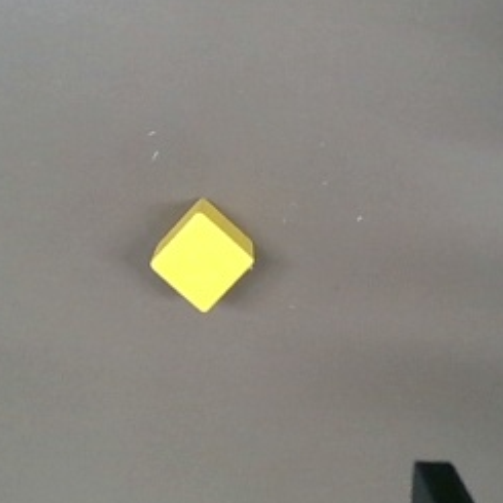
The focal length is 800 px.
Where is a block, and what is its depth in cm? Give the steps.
Location: (204, 255)
Endpoints: (174, 228), (233, 283)
Apparent size = sqrt((233 - 174)**2 + (283 - 228)**2) = 81 px
Real size ~ 5.2 cm
Depth = focal length * real size / apparent size = 800 * 5.2 / 81 = 51.4 cm
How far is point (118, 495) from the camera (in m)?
0.600
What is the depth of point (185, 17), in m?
0.534
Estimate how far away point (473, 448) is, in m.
0.586
